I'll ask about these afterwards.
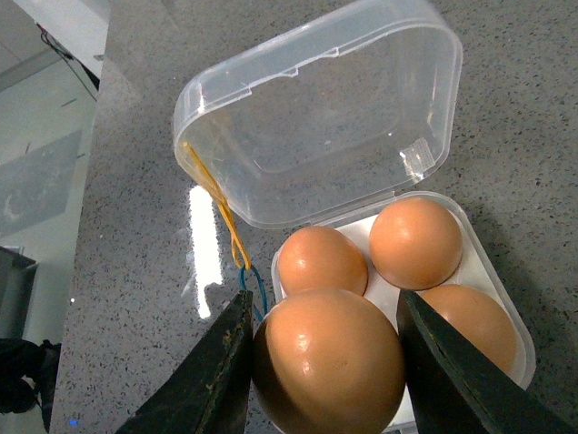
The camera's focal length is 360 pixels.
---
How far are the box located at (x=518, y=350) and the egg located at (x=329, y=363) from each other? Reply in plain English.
~3.8 inches

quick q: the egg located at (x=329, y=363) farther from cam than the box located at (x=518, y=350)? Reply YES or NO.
NO

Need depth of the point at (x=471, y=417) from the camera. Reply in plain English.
Somewhere near 2.5 inches.

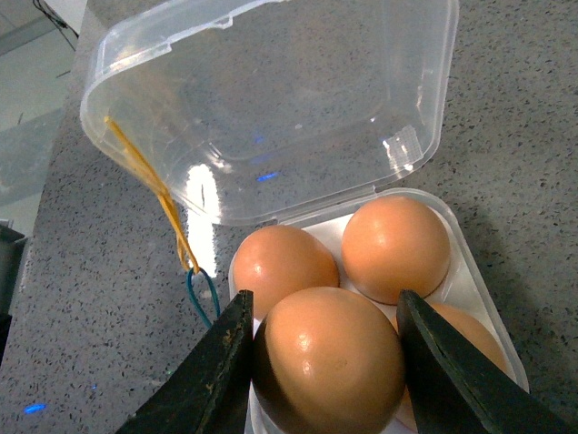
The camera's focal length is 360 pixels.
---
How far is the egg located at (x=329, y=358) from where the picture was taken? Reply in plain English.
Approximately 3.1 inches.

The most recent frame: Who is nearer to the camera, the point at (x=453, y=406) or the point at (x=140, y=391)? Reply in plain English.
Going with the point at (x=453, y=406).

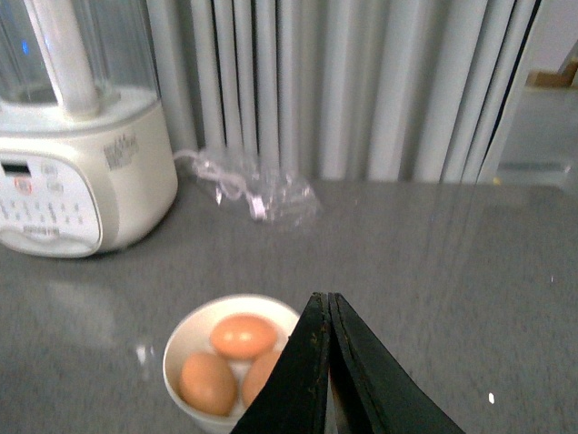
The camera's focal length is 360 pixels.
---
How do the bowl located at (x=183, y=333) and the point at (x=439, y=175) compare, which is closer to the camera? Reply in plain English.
The nearer one is the bowl located at (x=183, y=333).

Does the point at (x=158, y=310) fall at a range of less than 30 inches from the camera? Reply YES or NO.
YES

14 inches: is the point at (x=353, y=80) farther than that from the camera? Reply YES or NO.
YES

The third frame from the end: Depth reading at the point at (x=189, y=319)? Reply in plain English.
The depth is 9.5 inches.

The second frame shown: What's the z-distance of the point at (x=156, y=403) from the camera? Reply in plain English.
Maybe 2.4 inches.

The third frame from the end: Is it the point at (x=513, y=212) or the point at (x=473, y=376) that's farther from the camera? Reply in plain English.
The point at (x=513, y=212) lies farther out.

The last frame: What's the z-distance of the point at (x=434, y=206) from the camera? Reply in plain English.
Approximately 23.0 inches.

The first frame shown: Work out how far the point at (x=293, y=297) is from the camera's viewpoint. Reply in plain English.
Close to 3.7 inches.

